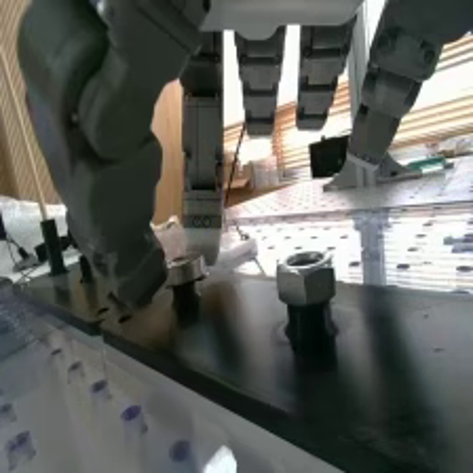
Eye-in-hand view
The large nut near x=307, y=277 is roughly 1.8cm across.
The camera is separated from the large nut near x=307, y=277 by 8.8cm.
